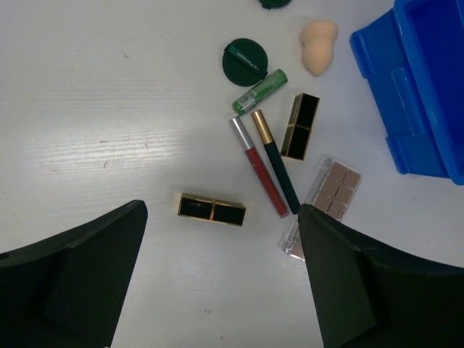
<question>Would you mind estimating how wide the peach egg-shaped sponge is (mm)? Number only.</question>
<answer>33</answer>
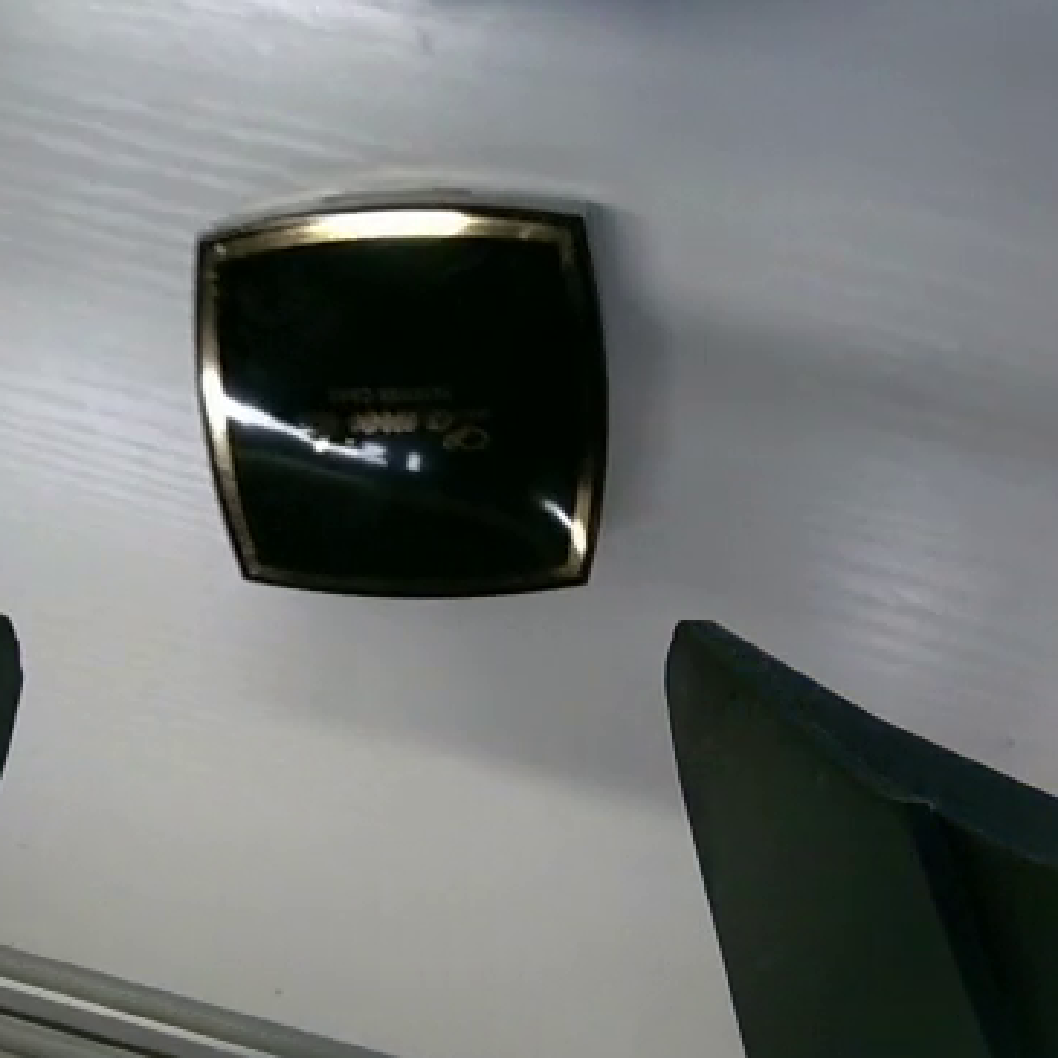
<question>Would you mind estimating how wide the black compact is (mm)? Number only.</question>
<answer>65</answer>
